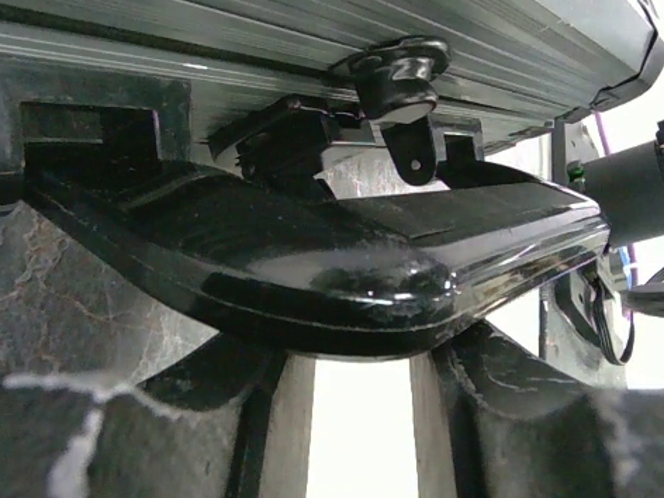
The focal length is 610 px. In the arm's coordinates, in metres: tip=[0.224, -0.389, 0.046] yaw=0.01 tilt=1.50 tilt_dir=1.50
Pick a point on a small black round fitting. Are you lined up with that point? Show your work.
Small black round fitting: pixel (390, 71)
Spot straight below the gripper: (364, 267)
Offset right in the image ~ -0.033 m (measured in the arm's xy plane; from this camera angle, the point appears right of the landing spot)
Offset up in the image ~ 0.019 m
Image right, in the arm's axes = (cos(yaw), sin(yaw)) = (cos(0.01), sin(0.01)) = (1.000, 0.010)
Image up, in the arm's axes = (-sin(yaw), cos(yaw)) = (-0.010, 1.000)
Move = offset right * image right + offset up * image up = -0.033 * (1.000, 0.010) + 0.019 * (-0.010, 1.000) = (-0.033, 0.019) m
Target = tip + move = (0.224, -0.389) + (-0.033, 0.019) = (0.191, -0.370) m
Distance to move = sqrt((-0.033)**2 + 0.019**2) = 0.038 m
Lined up (within 0.02 m)? 0.038 >= 0.02, so no
